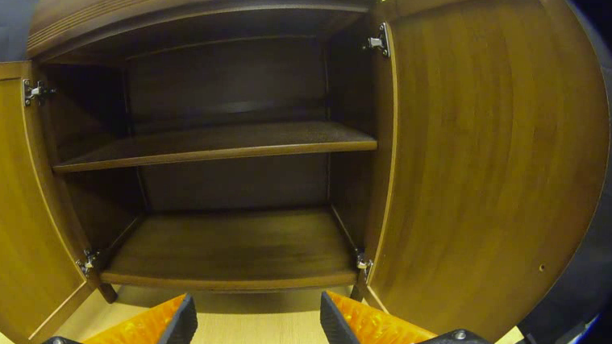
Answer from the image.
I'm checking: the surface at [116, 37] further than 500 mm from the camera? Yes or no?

No

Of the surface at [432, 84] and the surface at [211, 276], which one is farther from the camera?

The surface at [211, 276]

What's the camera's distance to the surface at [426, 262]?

Roughly 259 mm

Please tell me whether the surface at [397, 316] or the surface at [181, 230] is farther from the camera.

The surface at [181, 230]

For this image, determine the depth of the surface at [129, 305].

Roughly 392 mm

